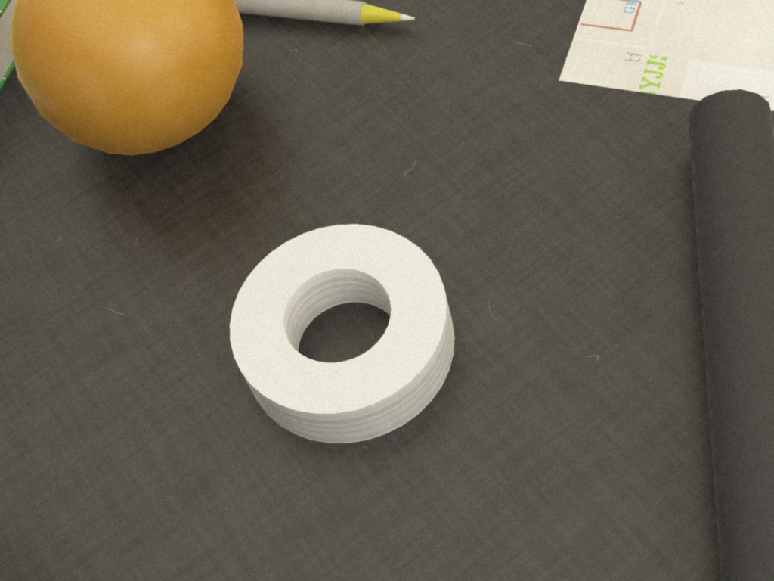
<question>Which one is closer to the lens, the spot at pixel column 244, row 28 or the spot at pixel column 766, row 184, in this image?</question>
<answer>The spot at pixel column 766, row 184, it seems.</answer>
<question>Which one is closer to the lens, the spot at pixel column 88, row 7 or the spot at pixel column 444, row 21, in this image?</question>
<answer>The spot at pixel column 88, row 7, it seems.</answer>
<question>Find out if the spot at pixel column 212, row 299 is farther than 8 inches from the camera
Reply YES or NO.</question>
<answer>YES</answer>
<question>From this vantage point, how far off is the spot at pixel column 200, row 247?</question>
<answer>16 inches, roughly.</answer>
<question>Tell me how far into the scene the spot at pixel column 153, row 42 sits, measured from the camera.</question>
<answer>Close to 15 inches.</answer>
<question>Give the 3D distance separating the spot at pixel column 444, row 21 and the spot at pixel column 88, row 7.</question>
<answer>5 inches</answer>
